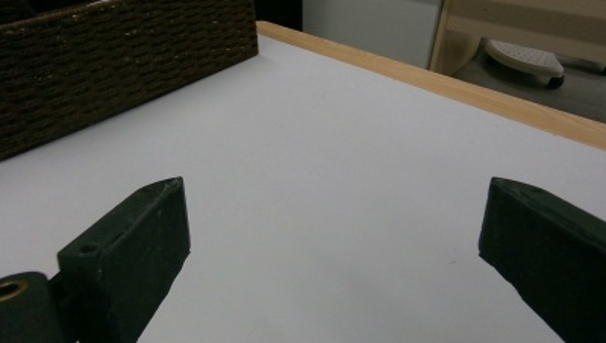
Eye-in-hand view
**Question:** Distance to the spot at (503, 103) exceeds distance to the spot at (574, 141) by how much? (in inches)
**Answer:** 3.6

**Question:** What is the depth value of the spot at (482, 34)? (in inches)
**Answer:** 51.3

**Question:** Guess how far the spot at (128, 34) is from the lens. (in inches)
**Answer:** 15.0

